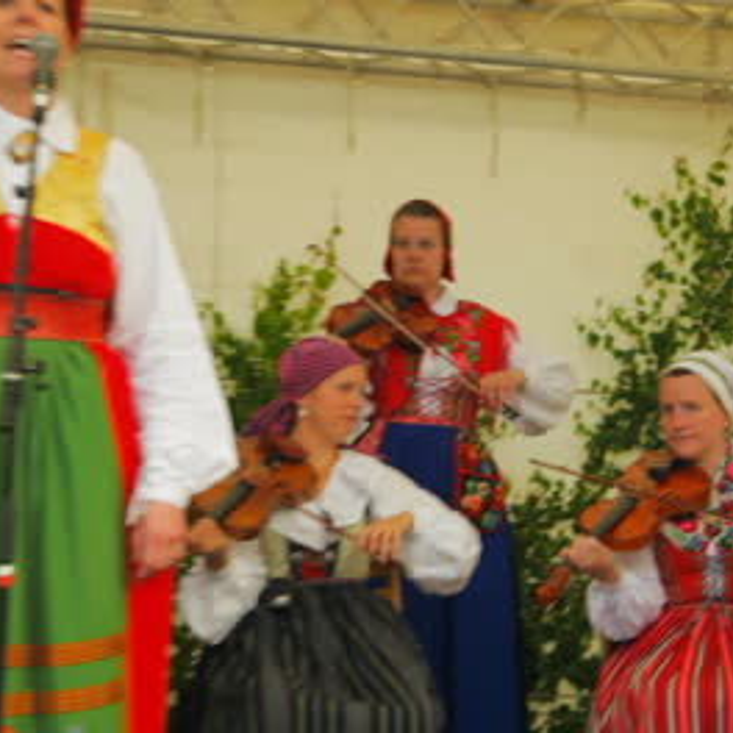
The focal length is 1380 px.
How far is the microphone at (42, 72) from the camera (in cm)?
192.3
